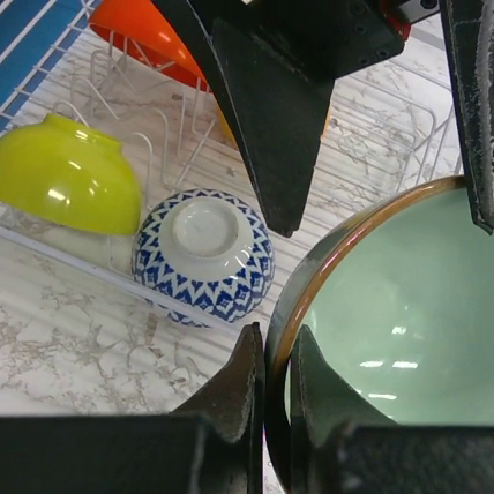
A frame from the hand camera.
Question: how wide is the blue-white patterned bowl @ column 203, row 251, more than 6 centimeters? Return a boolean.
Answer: true

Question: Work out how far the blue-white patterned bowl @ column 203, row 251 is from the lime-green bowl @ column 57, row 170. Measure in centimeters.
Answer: approximately 11 centimeters

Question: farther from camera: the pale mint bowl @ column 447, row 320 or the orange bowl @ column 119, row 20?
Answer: the orange bowl

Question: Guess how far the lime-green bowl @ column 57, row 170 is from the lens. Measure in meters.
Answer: approximately 0.29 meters

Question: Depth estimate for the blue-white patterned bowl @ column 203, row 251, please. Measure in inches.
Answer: approximately 13 inches

